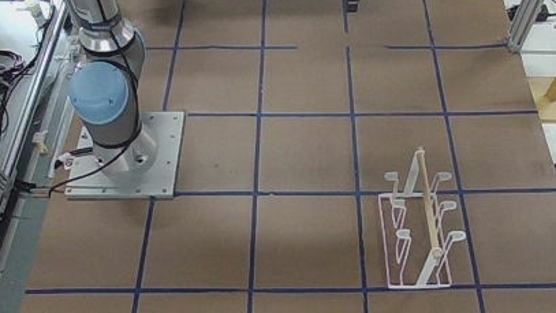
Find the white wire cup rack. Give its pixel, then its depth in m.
(417, 243), 1.112 m
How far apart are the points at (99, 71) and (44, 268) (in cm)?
43.8
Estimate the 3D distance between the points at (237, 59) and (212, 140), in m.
0.281
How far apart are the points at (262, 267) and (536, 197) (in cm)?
65.3
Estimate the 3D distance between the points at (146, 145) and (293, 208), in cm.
37.3
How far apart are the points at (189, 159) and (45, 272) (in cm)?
40.9
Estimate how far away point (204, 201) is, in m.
1.175
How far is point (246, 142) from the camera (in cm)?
125.6
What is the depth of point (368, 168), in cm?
121.3
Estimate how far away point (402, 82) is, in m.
1.355
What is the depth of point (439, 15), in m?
1.489
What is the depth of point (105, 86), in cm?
102.9
